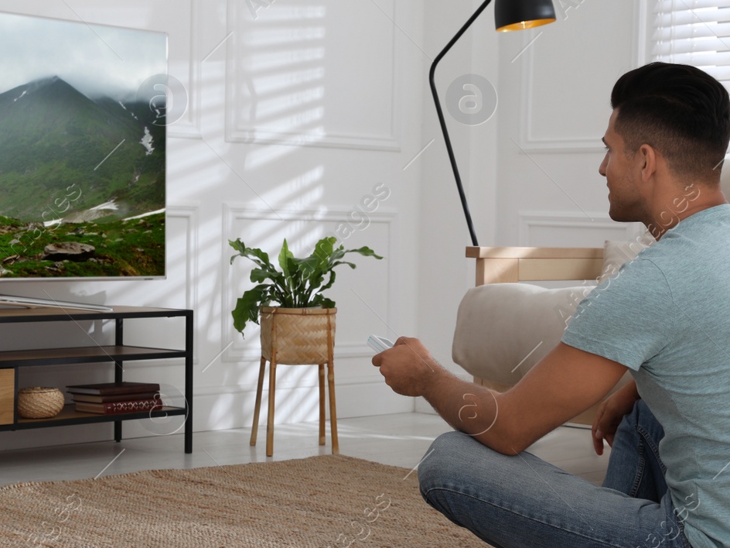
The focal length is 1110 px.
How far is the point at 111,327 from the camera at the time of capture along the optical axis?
371cm

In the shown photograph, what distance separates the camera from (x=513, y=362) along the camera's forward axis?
295cm

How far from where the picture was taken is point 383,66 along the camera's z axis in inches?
181

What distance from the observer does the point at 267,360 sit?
367 cm

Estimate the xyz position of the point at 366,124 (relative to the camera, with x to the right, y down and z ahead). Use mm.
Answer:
(4, -617, 4557)

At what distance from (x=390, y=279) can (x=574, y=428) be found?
3.42 ft

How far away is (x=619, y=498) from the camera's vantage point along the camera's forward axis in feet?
5.27

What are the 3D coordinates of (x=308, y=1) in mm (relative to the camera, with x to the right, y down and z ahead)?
(-224, -1073, 4332)

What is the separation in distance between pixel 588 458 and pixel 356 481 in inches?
34.8

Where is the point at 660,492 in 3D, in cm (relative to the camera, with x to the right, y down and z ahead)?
(46, 34, 174)

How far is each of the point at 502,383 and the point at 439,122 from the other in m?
1.84

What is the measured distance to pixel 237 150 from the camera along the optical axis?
4097mm

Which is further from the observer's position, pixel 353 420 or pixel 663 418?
pixel 353 420

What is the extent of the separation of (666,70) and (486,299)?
5.04 feet

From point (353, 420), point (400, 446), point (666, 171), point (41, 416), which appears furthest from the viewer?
point (353, 420)

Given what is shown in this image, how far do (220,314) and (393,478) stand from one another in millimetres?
1255

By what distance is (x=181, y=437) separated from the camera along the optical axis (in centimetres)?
379

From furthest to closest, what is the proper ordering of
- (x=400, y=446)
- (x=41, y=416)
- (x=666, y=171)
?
(x=400, y=446), (x=41, y=416), (x=666, y=171)

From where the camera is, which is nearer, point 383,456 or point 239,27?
point 383,456

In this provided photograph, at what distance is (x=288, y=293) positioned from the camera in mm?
3567

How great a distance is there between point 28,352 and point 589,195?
223cm

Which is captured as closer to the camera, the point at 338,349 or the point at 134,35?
the point at 134,35

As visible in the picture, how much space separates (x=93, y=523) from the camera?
7.82 feet
